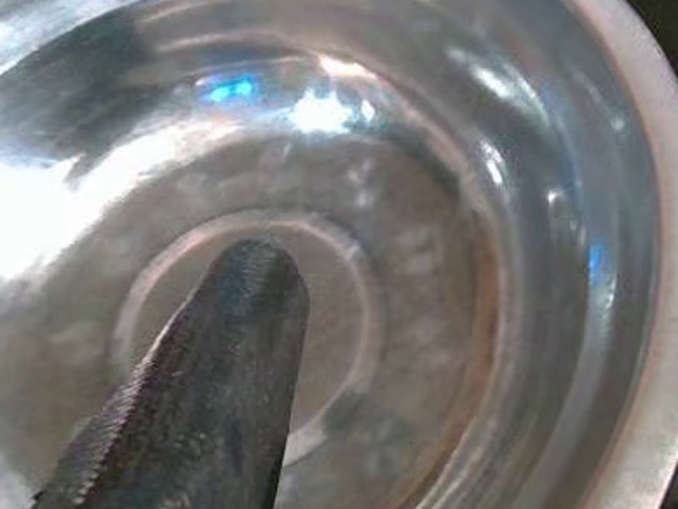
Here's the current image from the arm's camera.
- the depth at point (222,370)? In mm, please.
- 71 mm
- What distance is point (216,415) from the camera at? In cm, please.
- 6.7 cm
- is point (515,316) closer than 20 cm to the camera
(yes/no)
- yes
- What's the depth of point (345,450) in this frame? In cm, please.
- 12.8 cm
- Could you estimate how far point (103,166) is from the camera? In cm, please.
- 15.7 cm
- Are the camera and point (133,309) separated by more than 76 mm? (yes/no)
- yes
